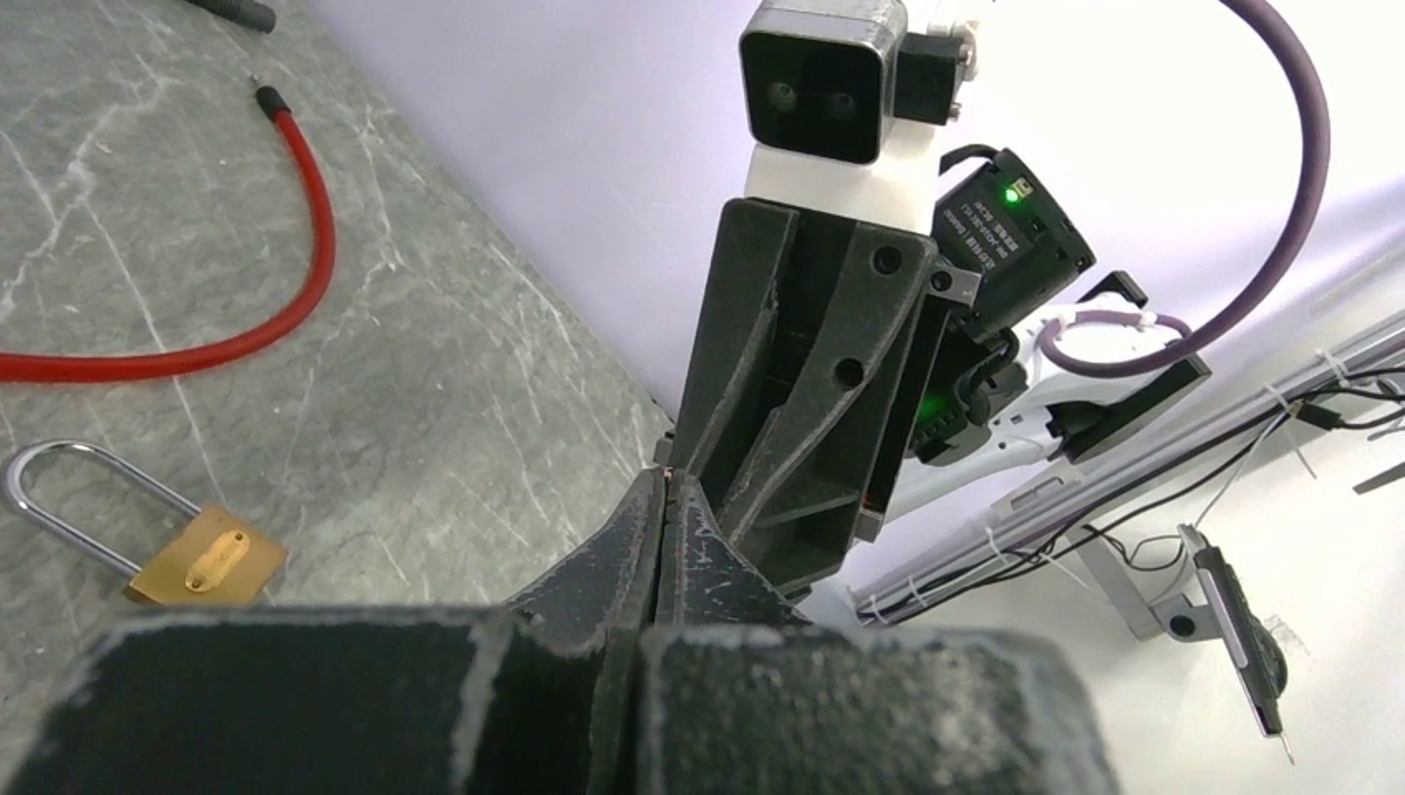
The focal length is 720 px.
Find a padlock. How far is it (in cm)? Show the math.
Pixel: (212, 570)
Endpoints: (116, 571), (160, 484)
Apparent size = √((160 - 116)² + (571 - 484)²) = 97 px
Actual size ≈ 4.6 cm
Distance from the camera = focal length × actual size / apparent size = 720 × 4.6 / 97 = 34.1 cm
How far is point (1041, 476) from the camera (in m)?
0.792
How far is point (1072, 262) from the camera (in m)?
0.260
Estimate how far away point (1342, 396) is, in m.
0.664
